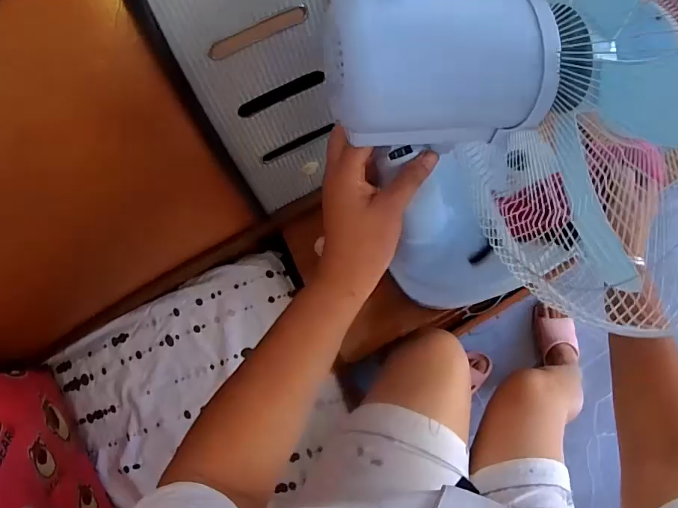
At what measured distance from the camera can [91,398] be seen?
658 millimetres

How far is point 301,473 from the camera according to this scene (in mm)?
592

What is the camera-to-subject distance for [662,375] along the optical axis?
322mm

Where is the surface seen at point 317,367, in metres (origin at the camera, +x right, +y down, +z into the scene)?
(-0.018, 0.089, 0.357)

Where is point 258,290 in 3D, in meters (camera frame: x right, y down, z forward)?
(-0.119, 0.054, 0.674)

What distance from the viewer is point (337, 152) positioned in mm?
345

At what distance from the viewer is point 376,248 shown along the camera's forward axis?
343 millimetres

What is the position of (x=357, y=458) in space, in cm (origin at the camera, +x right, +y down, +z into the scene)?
(1.6, 23.5, 49.5)

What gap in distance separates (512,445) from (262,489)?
359 millimetres

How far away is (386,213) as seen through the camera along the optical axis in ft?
1.121

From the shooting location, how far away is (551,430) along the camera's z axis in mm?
553

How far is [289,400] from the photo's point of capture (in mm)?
343

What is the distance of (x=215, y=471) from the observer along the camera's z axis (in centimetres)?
31.9
